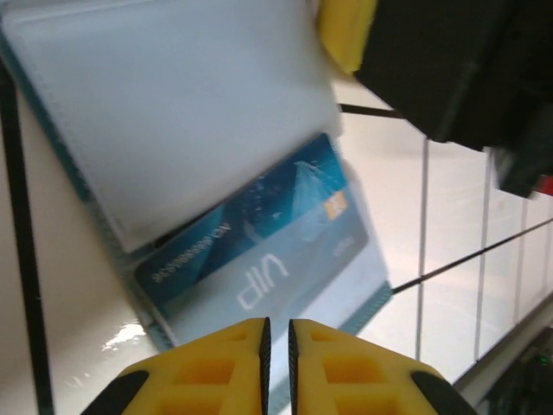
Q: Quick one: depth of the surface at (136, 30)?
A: 3.9 in
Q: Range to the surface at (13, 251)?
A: 3.4 in
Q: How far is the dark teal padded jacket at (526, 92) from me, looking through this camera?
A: no dark teal padded jacket in this image
